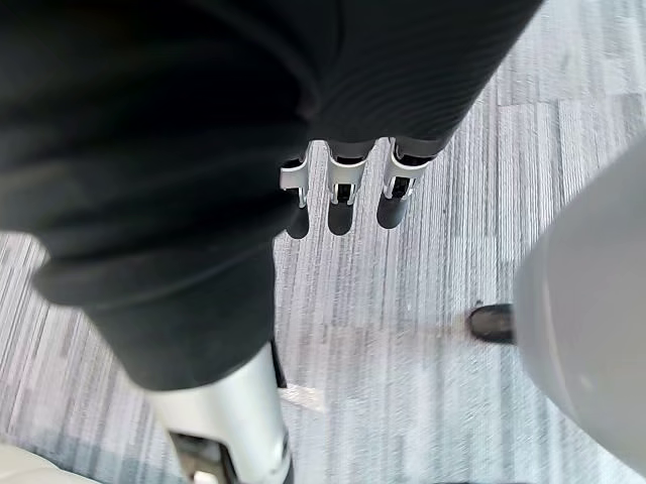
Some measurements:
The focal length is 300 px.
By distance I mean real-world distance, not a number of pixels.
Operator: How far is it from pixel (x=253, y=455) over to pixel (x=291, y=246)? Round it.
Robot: 0.60 meters
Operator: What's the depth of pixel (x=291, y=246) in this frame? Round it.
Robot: 0.67 meters
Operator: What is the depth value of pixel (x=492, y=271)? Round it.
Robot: 0.53 meters
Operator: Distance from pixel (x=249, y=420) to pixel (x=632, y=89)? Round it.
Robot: 0.80 meters
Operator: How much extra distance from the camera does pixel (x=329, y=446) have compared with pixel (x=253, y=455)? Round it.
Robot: 0.48 meters
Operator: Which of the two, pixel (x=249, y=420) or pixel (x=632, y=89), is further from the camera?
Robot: pixel (x=632, y=89)
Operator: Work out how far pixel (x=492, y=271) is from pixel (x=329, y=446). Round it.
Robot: 0.43 meters
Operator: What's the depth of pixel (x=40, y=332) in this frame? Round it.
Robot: 0.87 meters
